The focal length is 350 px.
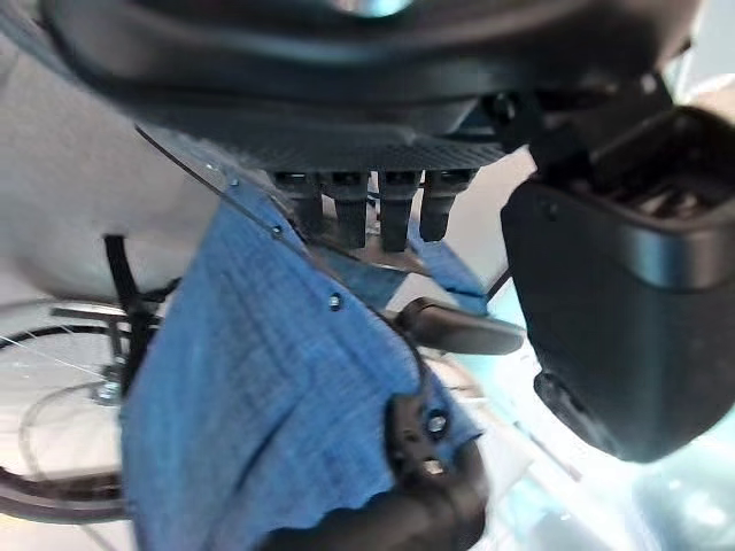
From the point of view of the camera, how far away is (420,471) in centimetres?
16.1

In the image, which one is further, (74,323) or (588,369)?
(74,323)

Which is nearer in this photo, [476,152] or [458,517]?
[476,152]

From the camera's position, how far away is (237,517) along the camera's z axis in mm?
275

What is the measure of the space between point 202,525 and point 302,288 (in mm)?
223

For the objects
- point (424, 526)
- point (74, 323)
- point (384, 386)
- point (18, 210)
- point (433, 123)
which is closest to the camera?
point (433, 123)

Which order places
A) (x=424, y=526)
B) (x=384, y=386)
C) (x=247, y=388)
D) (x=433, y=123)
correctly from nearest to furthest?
1. (x=433, y=123)
2. (x=424, y=526)
3. (x=384, y=386)
4. (x=247, y=388)

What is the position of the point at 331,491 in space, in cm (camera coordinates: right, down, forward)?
(-3.4, 13.8, 23.2)

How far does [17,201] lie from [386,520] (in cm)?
79.7

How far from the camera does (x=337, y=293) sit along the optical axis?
28.1 cm

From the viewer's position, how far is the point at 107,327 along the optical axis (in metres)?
0.784

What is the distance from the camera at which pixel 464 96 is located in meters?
0.052

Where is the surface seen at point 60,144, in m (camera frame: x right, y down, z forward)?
(-0.532, -0.232, 0.572)

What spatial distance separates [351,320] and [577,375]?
0.205 metres

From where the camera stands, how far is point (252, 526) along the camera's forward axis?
263 mm

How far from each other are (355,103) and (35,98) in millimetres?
748

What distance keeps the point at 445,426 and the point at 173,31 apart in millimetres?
194

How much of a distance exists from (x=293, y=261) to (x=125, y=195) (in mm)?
574

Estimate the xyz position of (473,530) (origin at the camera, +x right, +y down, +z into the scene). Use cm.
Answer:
(3.9, 10.5, 14.8)

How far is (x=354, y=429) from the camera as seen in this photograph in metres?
0.235

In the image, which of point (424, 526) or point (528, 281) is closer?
point (528, 281)

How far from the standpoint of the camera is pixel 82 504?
471 mm

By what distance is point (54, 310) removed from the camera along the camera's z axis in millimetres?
716
